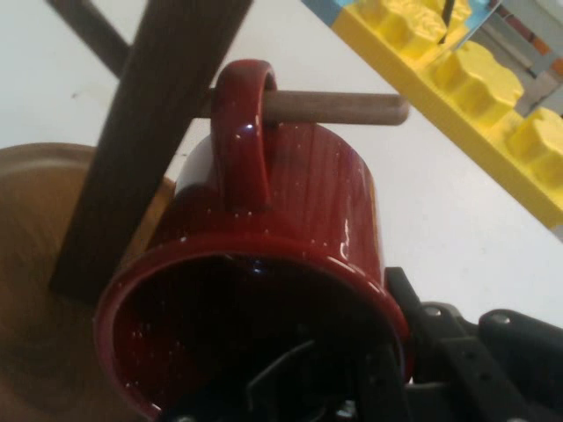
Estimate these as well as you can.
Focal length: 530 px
larger camera distance the surface at (10, 121) or the surface at (530, 291):
The surface at (530, 291).
